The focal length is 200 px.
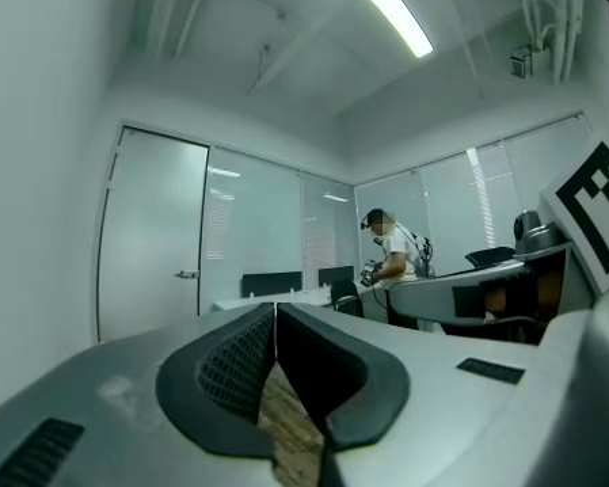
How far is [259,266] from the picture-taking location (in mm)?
2244

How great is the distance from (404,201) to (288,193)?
1.712m

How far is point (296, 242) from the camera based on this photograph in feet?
8.547

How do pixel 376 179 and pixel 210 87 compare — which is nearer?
pixel 210 87

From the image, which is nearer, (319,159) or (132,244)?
(132,244)

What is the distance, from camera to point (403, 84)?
8.377ft

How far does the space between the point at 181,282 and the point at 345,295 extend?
5.100 ft

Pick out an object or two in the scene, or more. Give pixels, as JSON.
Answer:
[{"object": "glass door", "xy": [152, 238]}]

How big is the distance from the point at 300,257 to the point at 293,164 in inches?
48.44

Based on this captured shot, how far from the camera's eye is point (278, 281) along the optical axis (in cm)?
236.9

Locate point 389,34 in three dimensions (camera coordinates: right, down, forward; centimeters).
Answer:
(120.7, -249.6, 170.3)

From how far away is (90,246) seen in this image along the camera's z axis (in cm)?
112.0

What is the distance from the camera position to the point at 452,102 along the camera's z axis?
213.3 cm

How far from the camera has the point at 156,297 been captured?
152.7 cm

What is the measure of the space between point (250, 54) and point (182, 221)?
2251 mm

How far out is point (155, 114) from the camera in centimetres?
141.7

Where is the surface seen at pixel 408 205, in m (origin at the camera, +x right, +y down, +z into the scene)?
(1.520, -0.503, 2.840)
